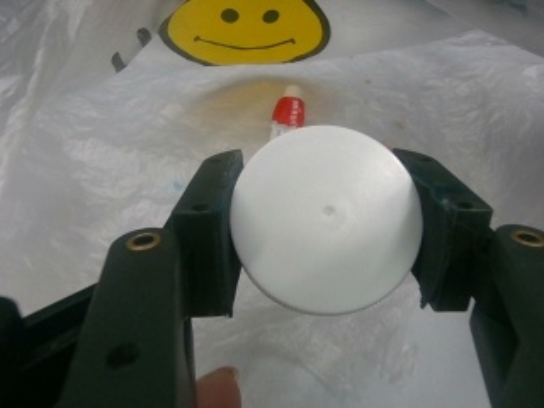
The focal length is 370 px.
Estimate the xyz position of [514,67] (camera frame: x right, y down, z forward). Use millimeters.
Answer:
(205, -116, 296)

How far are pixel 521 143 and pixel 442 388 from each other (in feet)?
0.61

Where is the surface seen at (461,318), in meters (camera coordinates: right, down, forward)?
(0.097, 0.058, 0.181)

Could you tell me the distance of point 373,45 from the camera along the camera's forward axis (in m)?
0.33

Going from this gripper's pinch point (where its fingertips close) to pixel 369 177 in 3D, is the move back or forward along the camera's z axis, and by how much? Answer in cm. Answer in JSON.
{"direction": "back", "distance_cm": 3.2}

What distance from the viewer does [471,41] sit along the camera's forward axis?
319mm

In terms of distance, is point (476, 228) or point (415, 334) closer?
point (476, 228)

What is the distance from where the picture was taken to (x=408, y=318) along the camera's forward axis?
182mm

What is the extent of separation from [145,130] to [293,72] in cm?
13.1

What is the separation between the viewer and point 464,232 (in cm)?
6.2

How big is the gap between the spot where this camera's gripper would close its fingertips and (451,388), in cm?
12.5

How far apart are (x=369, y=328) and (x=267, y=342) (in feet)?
0.17

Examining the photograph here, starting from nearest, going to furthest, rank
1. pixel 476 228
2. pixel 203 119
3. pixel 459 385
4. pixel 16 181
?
1. pixel 476 228
2. pixel 459 385
3. pixel 16 181
4. pixel 203 119

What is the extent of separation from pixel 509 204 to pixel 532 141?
0.07 metres

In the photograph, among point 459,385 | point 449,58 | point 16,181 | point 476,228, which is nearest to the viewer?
point 476,228

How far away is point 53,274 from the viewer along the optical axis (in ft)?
0.67

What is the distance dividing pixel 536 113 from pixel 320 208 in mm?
282

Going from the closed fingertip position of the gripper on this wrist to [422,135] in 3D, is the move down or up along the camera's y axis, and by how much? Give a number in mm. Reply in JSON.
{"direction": "up", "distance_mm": 46}

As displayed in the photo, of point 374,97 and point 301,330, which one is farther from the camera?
point 374,97

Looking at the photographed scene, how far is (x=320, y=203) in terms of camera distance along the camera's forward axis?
7.4 cm

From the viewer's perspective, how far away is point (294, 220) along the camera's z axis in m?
0.07

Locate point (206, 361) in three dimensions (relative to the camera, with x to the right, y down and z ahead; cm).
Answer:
(-3.0, 7.3, 17.4)

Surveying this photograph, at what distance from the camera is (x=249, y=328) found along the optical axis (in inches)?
7.19

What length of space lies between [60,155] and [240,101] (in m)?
0.13

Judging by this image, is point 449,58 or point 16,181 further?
point 449,58

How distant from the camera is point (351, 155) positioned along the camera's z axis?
0.08 meters

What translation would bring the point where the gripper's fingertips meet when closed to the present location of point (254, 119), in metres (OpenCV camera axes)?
(-0.025, -0.057, 0.165)
